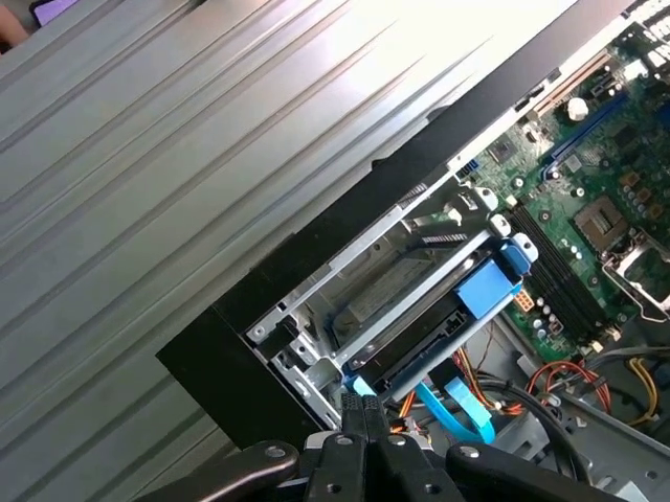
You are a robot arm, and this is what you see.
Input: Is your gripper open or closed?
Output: Your gripper is closed, with its fingertips together.
Input: The green motherboard @ (586, 209) nearer to the lens than the spot @ (440, 315)? (Y/N)
Output: N.
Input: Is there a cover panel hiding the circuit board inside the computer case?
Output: No, it's exposed.
Input: Is the surface at (180, 20) out past 21 centimeters from the camera? (Y/N)
Output: Y.
Input: The surface at (401, 404) and the surface at (409, 242): which of them is farther from the lens?
Output: The surface at (409, 242) is the farther one.
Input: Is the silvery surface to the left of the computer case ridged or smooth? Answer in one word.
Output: Ridged
